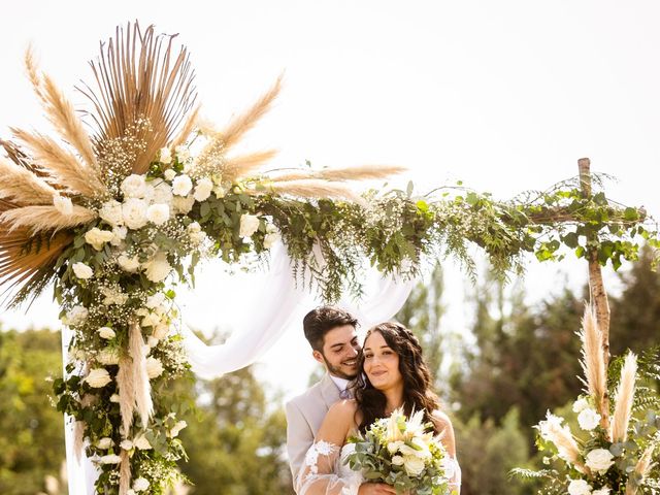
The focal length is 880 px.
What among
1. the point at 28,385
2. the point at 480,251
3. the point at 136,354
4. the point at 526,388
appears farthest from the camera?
the point at 526,388

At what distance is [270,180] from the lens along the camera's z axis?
5.61m

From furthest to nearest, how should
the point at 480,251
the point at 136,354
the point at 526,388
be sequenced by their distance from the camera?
1. the point at 526,388
2. the point at 480,251
3. the point at 136,354

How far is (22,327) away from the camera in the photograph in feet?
92.1

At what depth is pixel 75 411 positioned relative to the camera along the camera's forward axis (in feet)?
17.2

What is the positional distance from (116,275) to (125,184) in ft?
1.80

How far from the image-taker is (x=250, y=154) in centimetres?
544

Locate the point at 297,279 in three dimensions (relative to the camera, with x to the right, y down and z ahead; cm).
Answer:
(-23, 23, 618)

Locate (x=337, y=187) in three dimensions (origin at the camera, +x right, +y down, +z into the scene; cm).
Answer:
(5, -37, 536)

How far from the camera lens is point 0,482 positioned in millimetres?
20812

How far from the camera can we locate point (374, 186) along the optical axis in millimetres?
5758

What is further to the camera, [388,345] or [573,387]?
[573,387]

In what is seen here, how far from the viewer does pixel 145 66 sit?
5.41m

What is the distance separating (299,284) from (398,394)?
1274mm

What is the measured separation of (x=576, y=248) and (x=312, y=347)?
6.68 ft

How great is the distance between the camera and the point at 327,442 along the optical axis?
5.02 metres

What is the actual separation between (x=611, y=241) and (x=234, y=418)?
67.7 feet

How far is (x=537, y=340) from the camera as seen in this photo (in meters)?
26.7

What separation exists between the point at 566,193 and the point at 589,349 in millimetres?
1158

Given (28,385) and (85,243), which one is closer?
(85,243)

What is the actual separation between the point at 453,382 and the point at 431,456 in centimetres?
2267

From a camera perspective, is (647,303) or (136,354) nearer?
(136,354)

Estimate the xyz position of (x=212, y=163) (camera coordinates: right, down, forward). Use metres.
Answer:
(-0.72, -0.52, 5.40)
